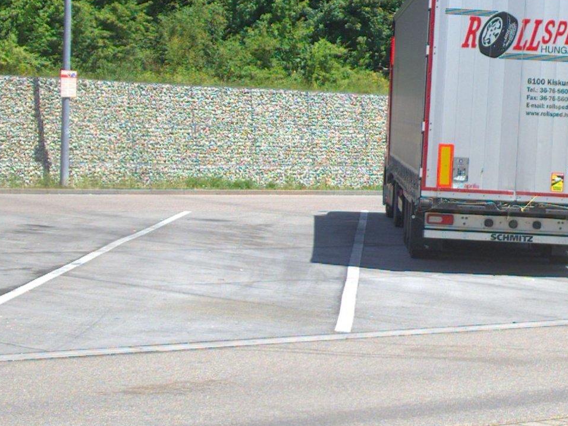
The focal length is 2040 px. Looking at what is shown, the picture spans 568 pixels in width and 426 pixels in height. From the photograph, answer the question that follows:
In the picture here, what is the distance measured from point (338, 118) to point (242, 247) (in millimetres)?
25481

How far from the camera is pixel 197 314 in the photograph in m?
20.1

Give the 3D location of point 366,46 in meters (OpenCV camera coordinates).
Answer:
(2.44, -4.94, 60.76)

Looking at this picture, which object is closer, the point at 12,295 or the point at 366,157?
the point at 12,295

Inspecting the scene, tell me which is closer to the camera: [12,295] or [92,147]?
[12,295]

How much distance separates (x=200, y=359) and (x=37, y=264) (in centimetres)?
951

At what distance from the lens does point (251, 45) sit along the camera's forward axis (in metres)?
56.3

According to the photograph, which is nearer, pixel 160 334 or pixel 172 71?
pixel 160 334

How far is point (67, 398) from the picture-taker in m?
13.1

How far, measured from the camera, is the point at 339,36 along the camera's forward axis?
5948 centimetres

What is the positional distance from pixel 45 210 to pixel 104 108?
11.7 m

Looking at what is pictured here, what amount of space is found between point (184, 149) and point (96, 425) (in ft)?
130

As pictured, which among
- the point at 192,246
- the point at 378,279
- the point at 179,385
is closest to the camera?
the point at 179,385

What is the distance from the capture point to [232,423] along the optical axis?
11864 mm

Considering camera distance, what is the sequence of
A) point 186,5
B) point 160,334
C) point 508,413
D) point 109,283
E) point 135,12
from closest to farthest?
point 508,413 < point 160,334 < point 109,283 < point 135,12 < point 186,5

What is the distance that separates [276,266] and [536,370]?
1139 centimetres

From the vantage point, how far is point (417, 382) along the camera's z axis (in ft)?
47.3

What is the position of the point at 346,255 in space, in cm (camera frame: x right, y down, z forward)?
(90, 60, 2927)

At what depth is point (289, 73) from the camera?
55.7 meters

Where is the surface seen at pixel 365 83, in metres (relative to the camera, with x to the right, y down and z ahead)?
(2.30, -3.62, 57.43)

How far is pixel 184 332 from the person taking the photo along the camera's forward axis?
60.6 ft

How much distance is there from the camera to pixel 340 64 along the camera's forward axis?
58.1 meters

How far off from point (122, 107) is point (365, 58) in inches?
452
